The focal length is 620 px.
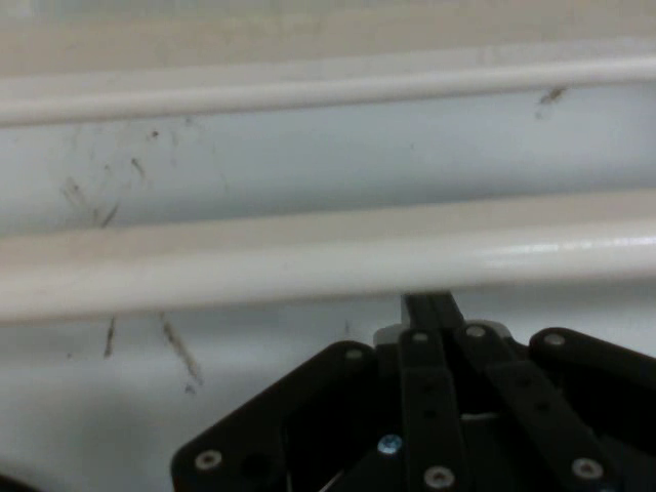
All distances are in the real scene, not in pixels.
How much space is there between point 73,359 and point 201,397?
4.6 centimetres

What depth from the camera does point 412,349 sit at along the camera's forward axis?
0.14m

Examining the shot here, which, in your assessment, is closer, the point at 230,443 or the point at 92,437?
the point at 230,443

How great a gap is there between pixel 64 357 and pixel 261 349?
6.7cm

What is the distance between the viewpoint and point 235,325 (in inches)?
8.49

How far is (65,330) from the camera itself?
0.21 meters

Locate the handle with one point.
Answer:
(308, 261)

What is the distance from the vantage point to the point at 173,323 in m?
0.21

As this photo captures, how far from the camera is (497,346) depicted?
137mm

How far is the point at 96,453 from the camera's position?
0.21 metres

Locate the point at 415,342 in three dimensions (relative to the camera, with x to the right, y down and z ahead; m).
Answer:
(0.020, 0.022, 0.141)

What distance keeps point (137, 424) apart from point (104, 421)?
0.038 feet

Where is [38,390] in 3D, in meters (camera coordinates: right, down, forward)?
(-0.099, 0.049, 0.213)

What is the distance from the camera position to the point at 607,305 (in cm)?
22.2

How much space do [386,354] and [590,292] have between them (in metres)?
0.11

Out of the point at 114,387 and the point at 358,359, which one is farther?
the point at 114,387

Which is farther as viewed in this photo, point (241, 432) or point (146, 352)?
point (146, 352)

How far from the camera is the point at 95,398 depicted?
21.3 cm
